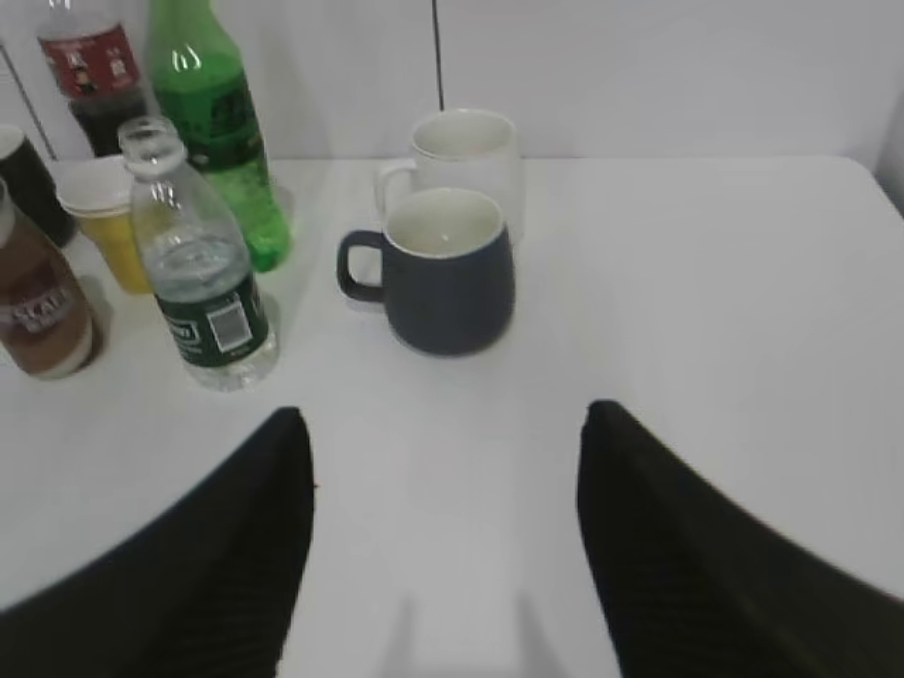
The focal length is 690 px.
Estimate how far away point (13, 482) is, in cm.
40.1
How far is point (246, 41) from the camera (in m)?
0.591
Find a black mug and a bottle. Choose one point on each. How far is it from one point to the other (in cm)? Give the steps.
Black mug: at (447, 290), depth ≈ 41.3 cm
Bottle: at (192, 250), depth ≈ 37.8 cm
Gap in the image plane ≈ 13.9 cm
Depth gap = 41.3 - 37.8 = 3.5 cm
Total distance = sqrt(gap in the image plane^2 + depth gap^2) = sqrt(13.9^2 + 3.5^2) = 14.3 cm
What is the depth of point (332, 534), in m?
0.365
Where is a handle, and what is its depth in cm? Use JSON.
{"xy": [356, 290], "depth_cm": 47.6}
